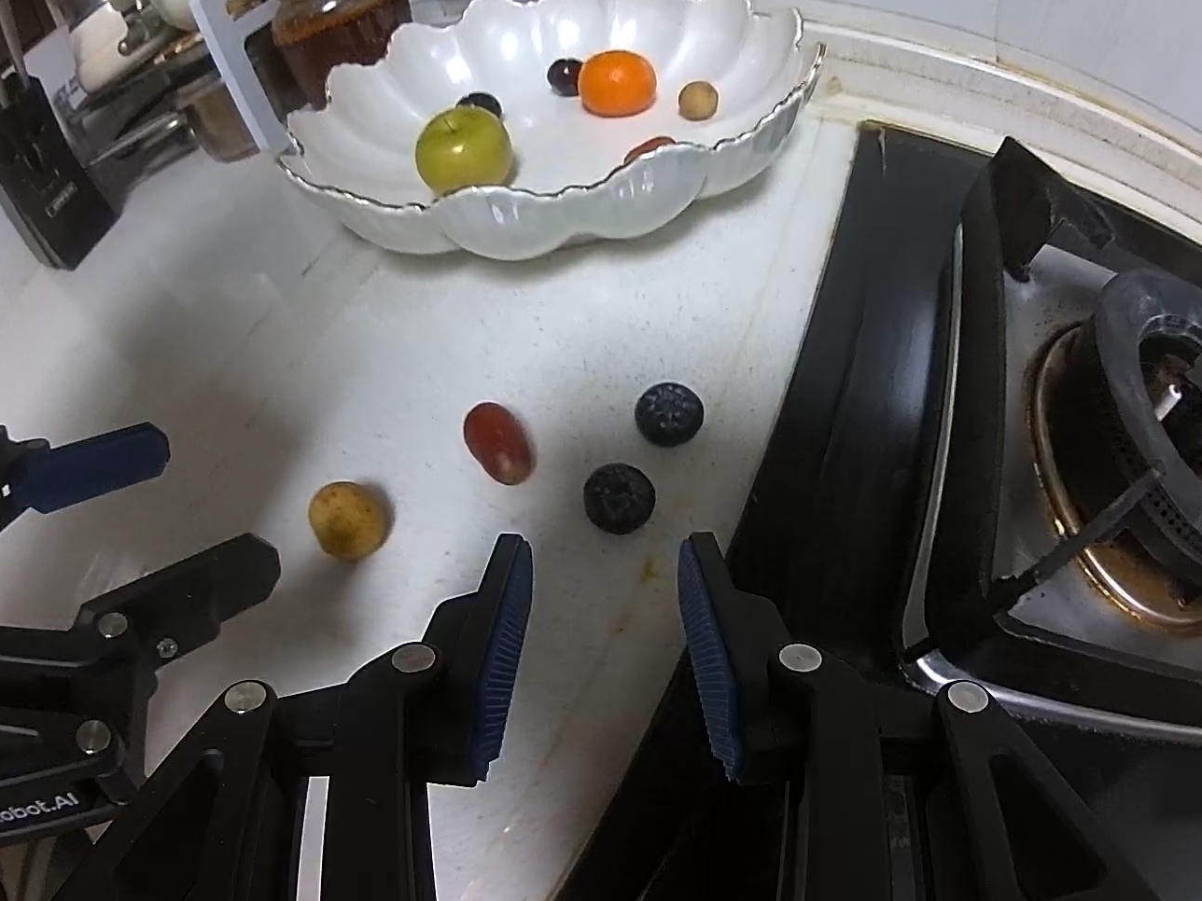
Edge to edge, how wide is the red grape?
20 mm
